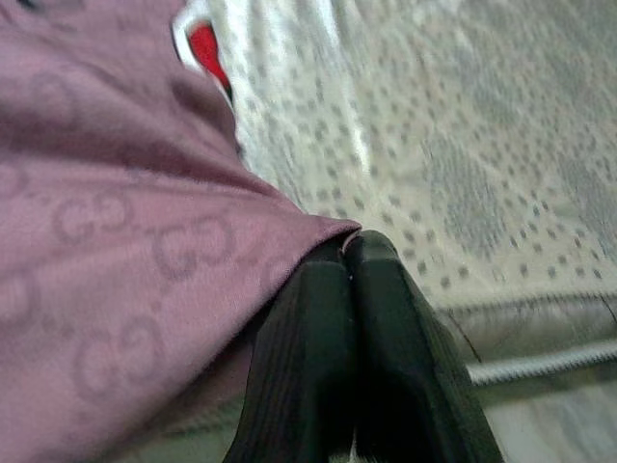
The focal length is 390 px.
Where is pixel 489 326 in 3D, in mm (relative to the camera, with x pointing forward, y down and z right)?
(263, 65, 122)

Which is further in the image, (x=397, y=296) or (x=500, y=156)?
(x=500, y=156)

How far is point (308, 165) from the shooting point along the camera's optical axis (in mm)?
265

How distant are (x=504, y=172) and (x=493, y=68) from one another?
0.146 m

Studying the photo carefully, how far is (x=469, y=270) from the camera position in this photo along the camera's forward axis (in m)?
0.267

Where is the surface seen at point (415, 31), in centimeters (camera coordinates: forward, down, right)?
(39.4, -19.8, 10.9)

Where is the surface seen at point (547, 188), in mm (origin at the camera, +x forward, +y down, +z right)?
(339, -35, 207)

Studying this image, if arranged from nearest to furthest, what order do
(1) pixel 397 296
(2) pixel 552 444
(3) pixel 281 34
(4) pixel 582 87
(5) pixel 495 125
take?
1. (1) pixel 397 296
2. (3) pixel 281 34
3. (5) pixel 495 125
4. (4) pixel 582 87
5. (2) pixel 552 444

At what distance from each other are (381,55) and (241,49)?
0.428ft

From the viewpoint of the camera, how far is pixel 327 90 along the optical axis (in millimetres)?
307

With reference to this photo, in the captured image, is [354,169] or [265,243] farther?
[354,169]

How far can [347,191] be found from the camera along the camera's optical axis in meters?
0.265

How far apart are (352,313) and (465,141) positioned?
1.014 feet

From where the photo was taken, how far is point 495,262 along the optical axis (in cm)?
27.8

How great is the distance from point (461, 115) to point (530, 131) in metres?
0.081

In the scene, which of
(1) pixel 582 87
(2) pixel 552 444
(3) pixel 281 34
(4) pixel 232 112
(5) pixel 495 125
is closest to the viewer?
(4) pixel 232 112

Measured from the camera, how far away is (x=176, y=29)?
0.249 meters

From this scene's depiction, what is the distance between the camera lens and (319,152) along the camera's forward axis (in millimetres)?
274

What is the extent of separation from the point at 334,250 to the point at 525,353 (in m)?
0.287

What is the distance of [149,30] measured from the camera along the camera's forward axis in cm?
24.2

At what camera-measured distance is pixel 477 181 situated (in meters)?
0.313

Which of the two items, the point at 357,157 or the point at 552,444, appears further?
the point at 552,444

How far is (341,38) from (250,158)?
0.553ft
